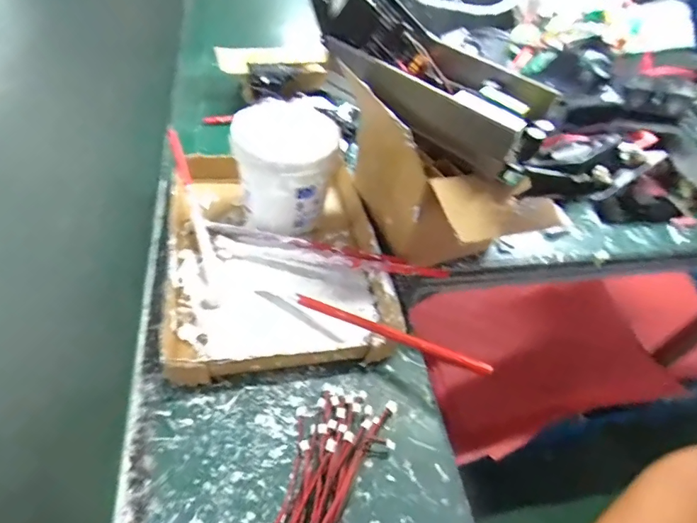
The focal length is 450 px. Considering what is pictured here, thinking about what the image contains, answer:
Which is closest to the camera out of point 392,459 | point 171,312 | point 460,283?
point 392,459

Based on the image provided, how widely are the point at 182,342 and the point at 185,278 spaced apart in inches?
3.23

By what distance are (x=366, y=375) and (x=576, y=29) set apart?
2.137 feet

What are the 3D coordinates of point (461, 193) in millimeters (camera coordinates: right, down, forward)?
(111, -66, 438)

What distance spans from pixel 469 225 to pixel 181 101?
52.5cm

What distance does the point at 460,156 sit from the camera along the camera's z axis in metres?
0.464

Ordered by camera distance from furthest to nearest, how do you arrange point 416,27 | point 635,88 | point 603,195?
point 635,88
point 416,27
point 603,195

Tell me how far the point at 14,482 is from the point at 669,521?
0.536m

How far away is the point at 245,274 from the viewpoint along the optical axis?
50.8 centimetres

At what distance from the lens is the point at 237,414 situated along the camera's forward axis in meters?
0.411

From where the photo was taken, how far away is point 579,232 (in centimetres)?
62.6

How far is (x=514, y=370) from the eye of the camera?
50.37 inches

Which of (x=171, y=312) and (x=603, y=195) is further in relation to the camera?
(x=171, y=312)

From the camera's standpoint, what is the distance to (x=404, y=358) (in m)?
0.467

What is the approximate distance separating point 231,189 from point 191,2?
0.866 m

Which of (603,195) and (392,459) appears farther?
(392,459)

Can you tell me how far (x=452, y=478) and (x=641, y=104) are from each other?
631 millimetres

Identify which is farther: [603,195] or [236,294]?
[236,294]

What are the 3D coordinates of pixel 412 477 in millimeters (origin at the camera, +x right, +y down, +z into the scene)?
(57, 192, 396)

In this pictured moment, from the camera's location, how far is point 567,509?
3.337 feet

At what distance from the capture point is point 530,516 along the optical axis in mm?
1024

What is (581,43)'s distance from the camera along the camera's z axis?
2.283 ft

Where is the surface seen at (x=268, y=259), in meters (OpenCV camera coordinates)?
(-0.095, -0.002, 0.527)
